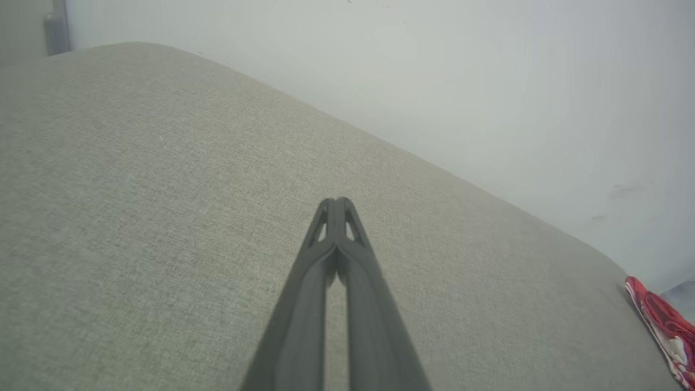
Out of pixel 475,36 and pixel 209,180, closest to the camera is pixel 209,180.
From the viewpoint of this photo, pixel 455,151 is 0.666m away.
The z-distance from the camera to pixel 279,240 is 0.222m.
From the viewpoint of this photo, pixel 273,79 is 0.624m away.
